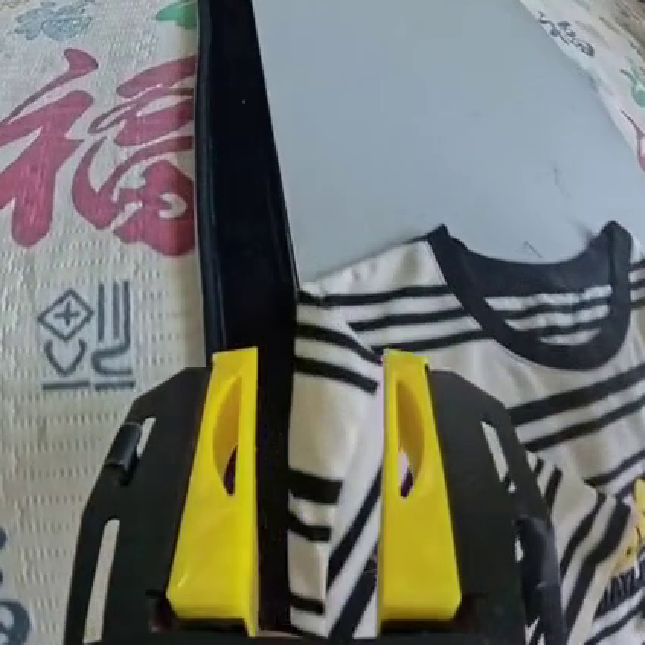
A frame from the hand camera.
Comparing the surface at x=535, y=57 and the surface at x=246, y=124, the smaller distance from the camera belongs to the surface at x=246, y=124.
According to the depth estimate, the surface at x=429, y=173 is 363 millimetres from the camera.
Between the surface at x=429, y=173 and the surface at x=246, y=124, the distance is 165 millimetres.
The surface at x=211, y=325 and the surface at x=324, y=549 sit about 153 millimetres from each other.
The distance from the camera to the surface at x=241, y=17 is 407 millimetres.
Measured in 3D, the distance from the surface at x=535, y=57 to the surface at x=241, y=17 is 441 millimetres.
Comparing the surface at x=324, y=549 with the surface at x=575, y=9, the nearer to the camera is the surface at x=324, y=549.
